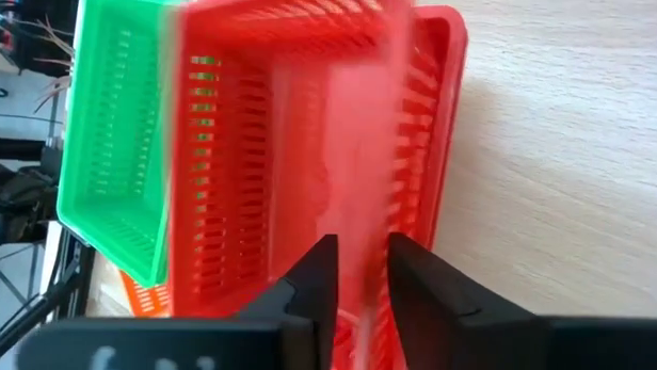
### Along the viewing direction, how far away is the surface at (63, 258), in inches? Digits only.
26.1

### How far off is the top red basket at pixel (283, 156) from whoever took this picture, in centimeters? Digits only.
22.0

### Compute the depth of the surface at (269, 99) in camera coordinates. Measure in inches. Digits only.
8.4

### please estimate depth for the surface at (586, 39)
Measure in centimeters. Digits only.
25.0

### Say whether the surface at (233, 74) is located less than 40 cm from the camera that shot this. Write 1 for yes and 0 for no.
1

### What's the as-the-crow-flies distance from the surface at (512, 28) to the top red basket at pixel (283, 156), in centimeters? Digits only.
21.1

